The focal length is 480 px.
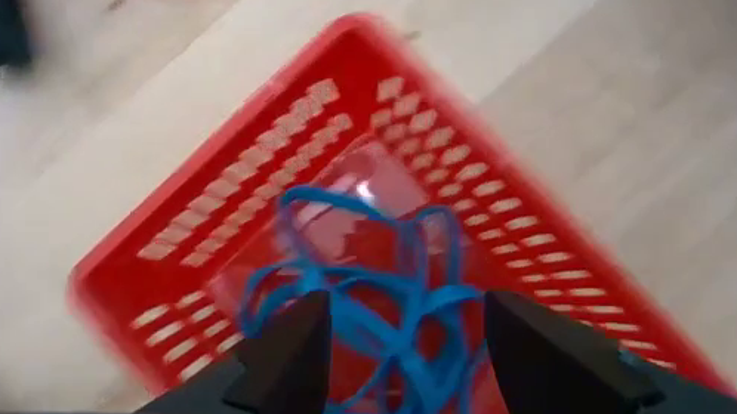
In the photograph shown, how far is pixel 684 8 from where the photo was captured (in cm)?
18.8

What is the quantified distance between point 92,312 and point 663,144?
0.203m

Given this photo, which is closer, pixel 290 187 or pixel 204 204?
pixel 204 204

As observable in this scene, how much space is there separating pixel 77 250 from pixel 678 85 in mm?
242

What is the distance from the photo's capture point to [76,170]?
0.618ft

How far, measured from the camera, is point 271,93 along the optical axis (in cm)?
13.1

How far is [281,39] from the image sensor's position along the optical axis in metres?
0.190

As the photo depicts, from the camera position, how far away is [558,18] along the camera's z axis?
7.43 inches

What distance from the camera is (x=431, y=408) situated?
0.168 m

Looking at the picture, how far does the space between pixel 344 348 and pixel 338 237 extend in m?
0.042

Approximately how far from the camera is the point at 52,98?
191 mm

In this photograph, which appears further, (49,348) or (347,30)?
(49,348)

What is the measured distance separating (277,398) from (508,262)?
125 mm

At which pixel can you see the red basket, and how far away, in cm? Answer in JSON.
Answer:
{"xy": [150, 293], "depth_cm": 14.9}

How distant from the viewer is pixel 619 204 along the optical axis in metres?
0.183

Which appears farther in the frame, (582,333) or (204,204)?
(204,204)

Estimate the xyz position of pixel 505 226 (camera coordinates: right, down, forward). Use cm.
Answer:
(4.3, 0.6, 15.3)

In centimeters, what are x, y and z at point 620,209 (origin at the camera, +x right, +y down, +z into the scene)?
(9.6, 0.1, 18.3)
